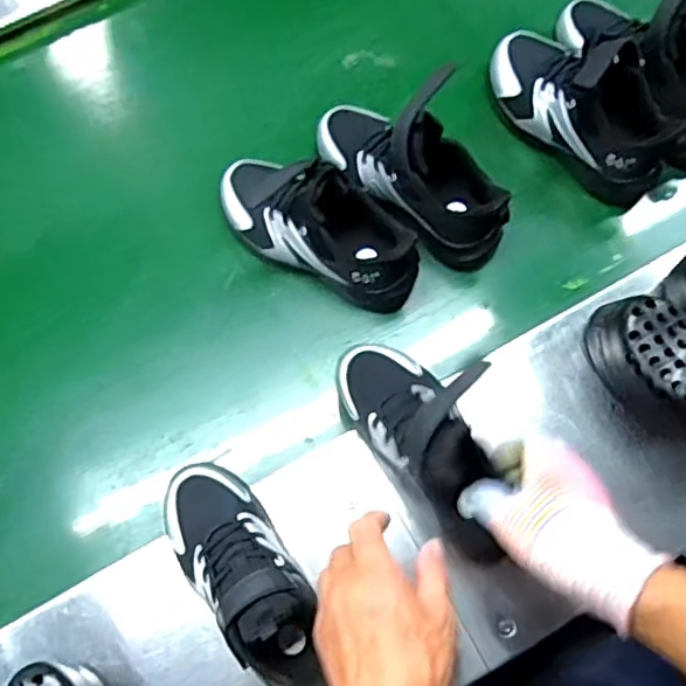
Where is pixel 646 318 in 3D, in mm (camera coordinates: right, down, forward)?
(248, -19, 553)

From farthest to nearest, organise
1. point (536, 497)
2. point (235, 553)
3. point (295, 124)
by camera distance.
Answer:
1. point (295, 124)
2. point (235, 553)
3. point (536, 497)

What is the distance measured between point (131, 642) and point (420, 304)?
1.374ft

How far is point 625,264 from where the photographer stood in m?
0.685

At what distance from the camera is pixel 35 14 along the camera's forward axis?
30.70 inches

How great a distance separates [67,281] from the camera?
749mm

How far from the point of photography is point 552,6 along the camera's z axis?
76.6 centimetres

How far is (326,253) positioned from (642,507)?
36.8 centimetres

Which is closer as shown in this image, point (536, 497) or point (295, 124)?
point (536, 497)

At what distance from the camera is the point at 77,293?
750 millimetres

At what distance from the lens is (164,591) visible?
565mm

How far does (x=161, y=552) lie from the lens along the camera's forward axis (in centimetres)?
57.2

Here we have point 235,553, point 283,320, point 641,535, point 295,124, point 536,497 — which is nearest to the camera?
point 536,497

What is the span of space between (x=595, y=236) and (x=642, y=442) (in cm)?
22.0

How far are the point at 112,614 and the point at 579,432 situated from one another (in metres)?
0.445

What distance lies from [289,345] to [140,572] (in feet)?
0.842

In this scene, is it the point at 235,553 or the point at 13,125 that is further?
the point at 13,125

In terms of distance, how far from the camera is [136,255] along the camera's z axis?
76.8cm

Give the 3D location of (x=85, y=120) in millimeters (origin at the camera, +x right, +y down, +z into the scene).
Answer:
(-285, -244, 765)

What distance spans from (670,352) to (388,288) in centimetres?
24.8

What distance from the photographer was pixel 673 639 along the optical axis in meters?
0.376

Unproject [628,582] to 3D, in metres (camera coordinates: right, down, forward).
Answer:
(0.172, 0.145, 0.397)

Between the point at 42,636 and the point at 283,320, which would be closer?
the point at 42,636
